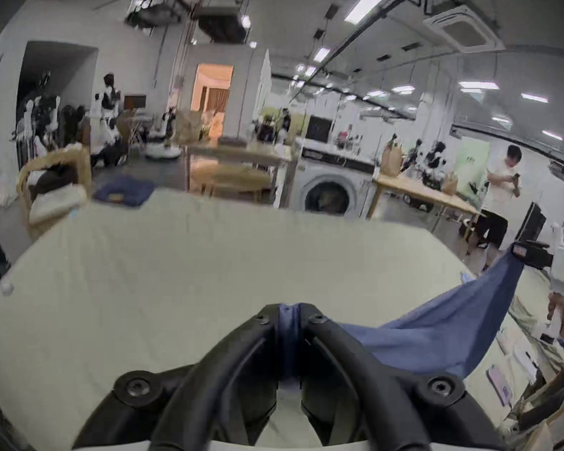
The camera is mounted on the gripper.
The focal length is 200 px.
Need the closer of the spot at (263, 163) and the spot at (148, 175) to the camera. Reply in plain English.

Of the spot at (263, 163) and the spot at (148, 175), the camera is closer to the spot at (263, 163).

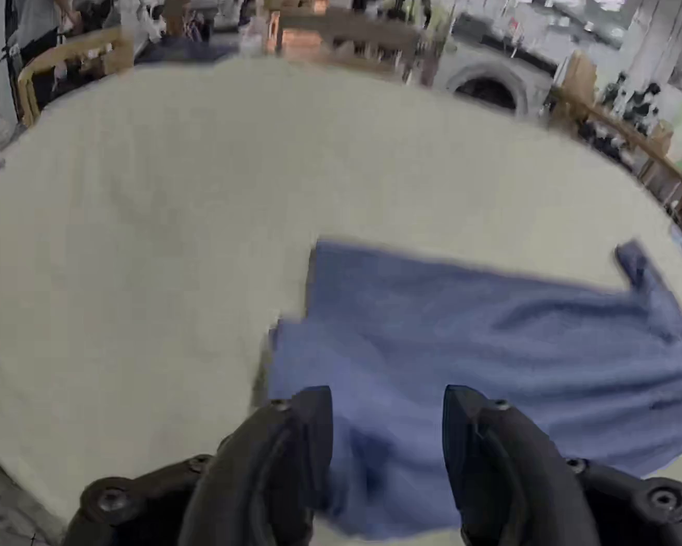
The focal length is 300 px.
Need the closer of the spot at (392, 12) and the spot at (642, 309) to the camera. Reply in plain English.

Of the spot at (392, 12) and the spot at (642, 309), the camera is closer to the spot at (642, 309).

